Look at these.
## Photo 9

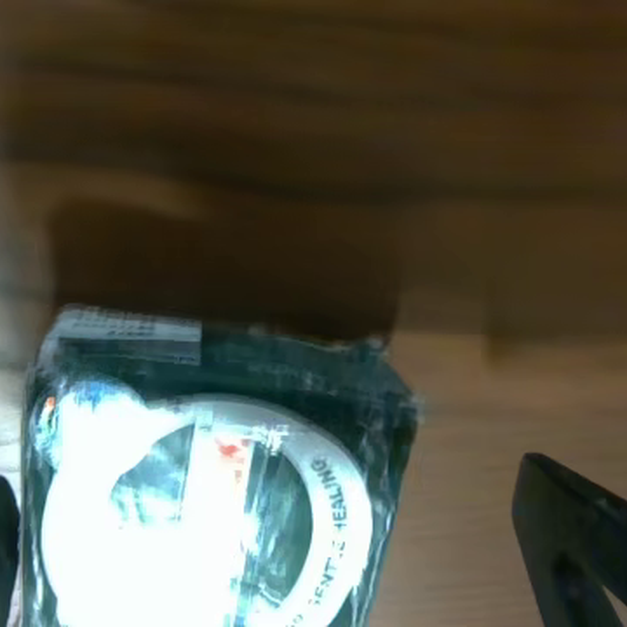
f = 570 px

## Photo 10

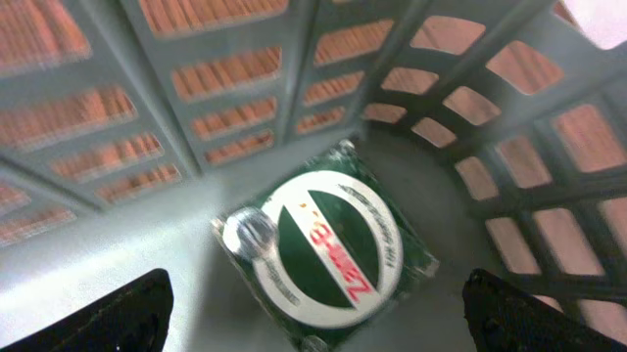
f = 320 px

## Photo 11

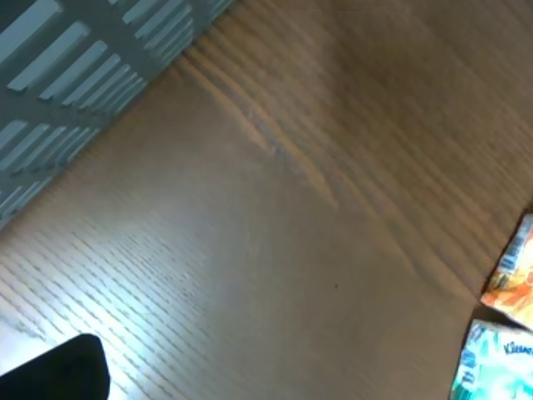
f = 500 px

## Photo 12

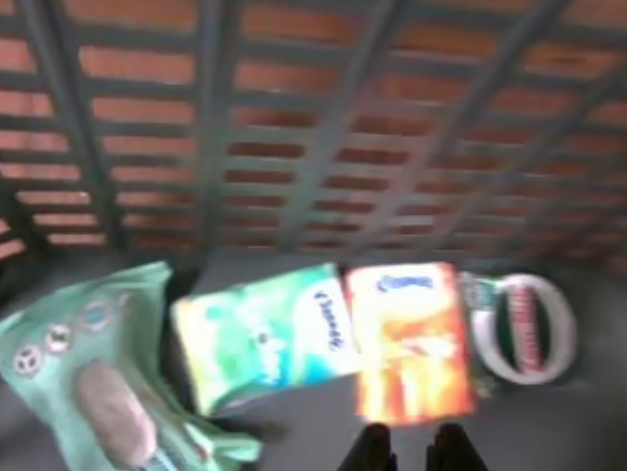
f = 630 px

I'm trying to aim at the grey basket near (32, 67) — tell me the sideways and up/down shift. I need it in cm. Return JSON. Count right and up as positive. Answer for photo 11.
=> {"right_cm": -8.7, "up_cm": 4.2}
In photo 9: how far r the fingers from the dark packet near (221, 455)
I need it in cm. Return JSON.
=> {"estimate_cm": 2.1}
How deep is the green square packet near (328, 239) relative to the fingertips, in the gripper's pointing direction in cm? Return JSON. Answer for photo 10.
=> {"estimate_cm": 2.8}
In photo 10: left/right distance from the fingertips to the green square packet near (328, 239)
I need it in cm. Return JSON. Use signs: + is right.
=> {"right_cm": 0.6}
